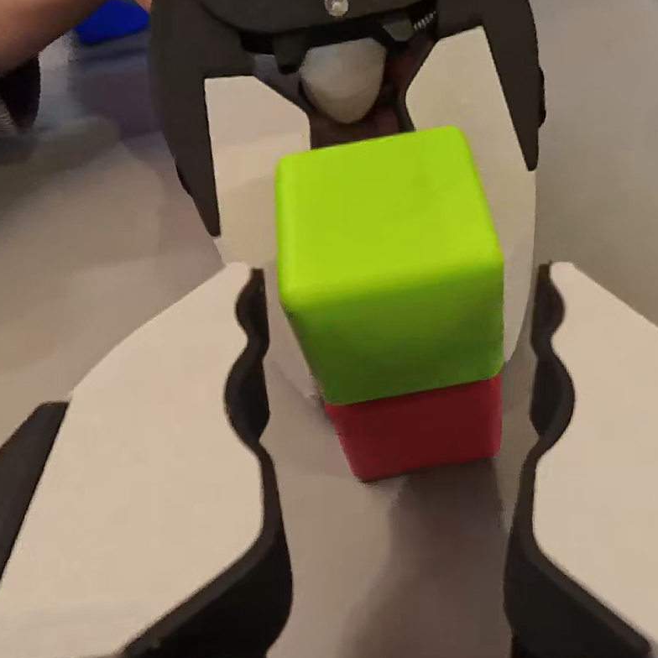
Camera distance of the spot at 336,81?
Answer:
0.197 m
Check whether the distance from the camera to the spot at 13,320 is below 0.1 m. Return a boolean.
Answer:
false
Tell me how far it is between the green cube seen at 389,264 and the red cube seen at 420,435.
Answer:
0.061 m
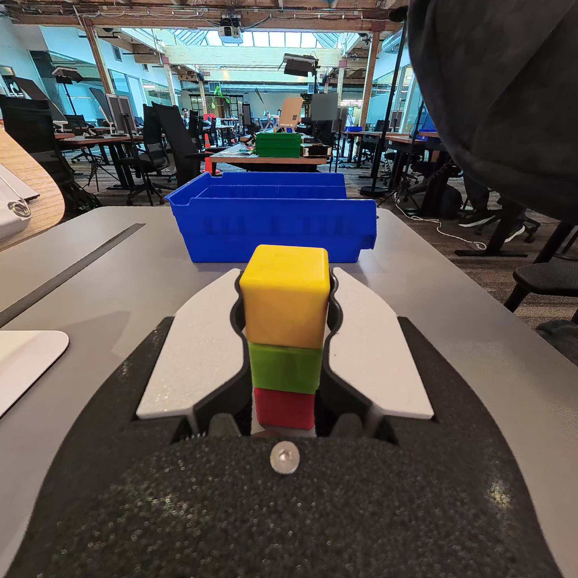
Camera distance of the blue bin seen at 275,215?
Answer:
0.333 m
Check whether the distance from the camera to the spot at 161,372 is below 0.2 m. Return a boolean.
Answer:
true
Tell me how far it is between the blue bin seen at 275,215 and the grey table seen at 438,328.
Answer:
0.242 m
